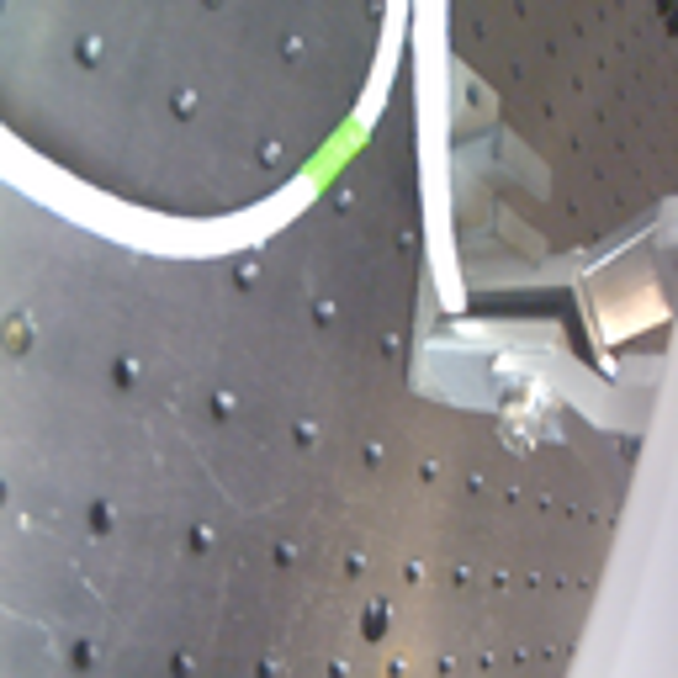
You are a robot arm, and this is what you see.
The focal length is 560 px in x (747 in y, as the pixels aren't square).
Along the viewing direction, how far away is the spot at pixel 23,564? Measure in mm.
Maybe 103 millimetres.
which of the fixture at 489,172 and the spot at pixel 288,405 does the camera see from farther away
I think the fixture at 489,172.
Need depth of the spot at pixel 172,172 from the camera. Measure in mm.
That's 124 millimetres.
Is the spot at pixel 590,203 less than 400 millimetres out from the lens?
yes
Depth of the spot at pixel 463,569 from the viewer? Measure in mm.
Estimated at 189 millimetres.
Checking: how far is the spot at pixel 34,331 from my camera right now? Measure in mm.
Depth: 106 millimetres.
